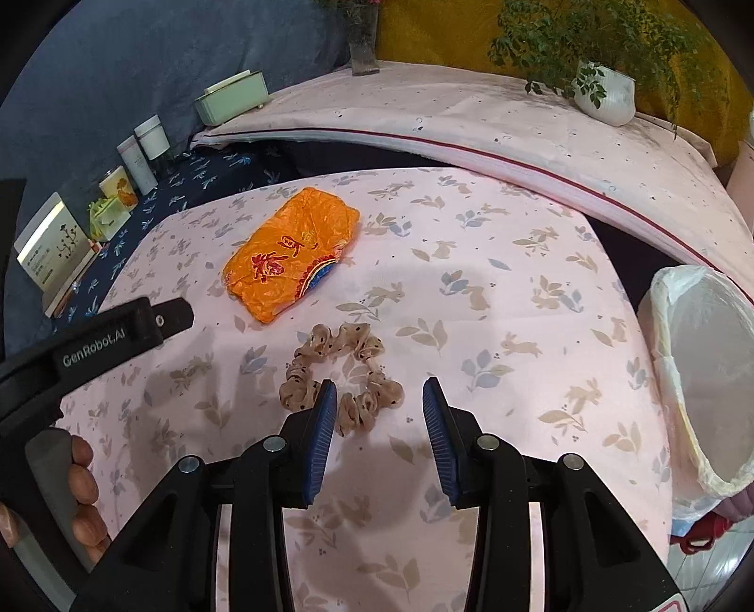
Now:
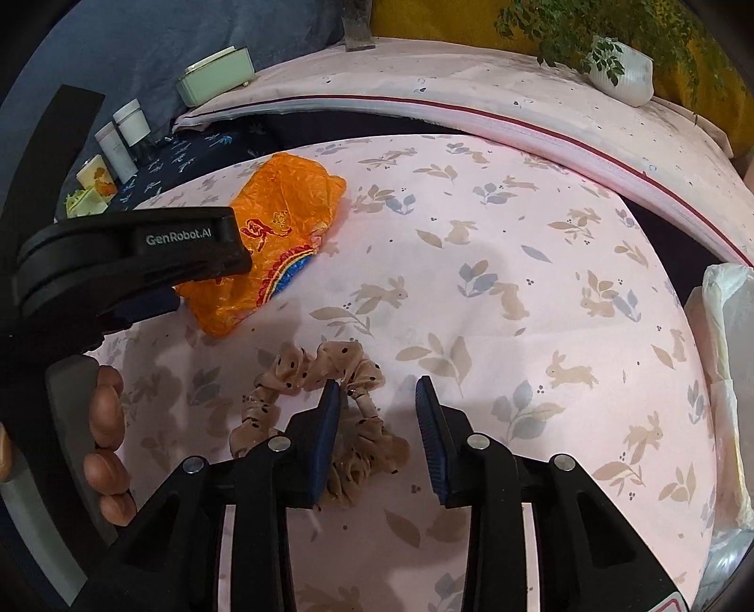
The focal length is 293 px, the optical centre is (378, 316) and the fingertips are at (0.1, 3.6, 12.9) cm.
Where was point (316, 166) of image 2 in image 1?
[338, 199]
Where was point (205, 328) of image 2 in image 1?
[255, 317]
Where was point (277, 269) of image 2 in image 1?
[310, 272]
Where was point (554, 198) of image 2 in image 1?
[521, 221]
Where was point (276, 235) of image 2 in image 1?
[306, 248]
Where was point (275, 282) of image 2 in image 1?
[308, 281]
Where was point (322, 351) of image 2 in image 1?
[342, 329]
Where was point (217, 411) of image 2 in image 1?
[265, 375]
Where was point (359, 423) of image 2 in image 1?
[369, 374]
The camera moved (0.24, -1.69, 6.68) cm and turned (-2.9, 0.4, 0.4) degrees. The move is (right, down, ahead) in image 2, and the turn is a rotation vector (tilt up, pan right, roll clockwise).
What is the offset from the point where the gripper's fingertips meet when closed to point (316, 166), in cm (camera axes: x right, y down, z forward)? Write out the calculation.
In image 1: (338, 199)
Lens distortion: too large to triangulate
Estimated depth ≈ 18.3 cm
Right of the camera ≈ -4.4 cm
Down from the camera ≈ -10.6 cm
From the fingertips = (right, down, depth) - fingertips = (-4.4, -10.6, 18.3) - (0.1, 3.6, 12.9) = (-4.5, -14.2, 5.4) cm
Would closing now pinch that exact spot? no
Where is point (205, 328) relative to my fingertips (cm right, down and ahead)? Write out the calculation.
In image 1: (255, 317)
Lens distortion: too large to triangulate
Estimated depth ≈ 14.9 cm
Right of the camera ≈ -10.1 cm
Down from the camera ≈ 0.7 cm
From the fingertips = (right, down, depth) - fingertips = (-10.1, 0.7, 14.9) - (0.1, 3.6, 12.9) = (-10.2, -2.9, 2.0) cm
Would closing now pinch that exact spot? no
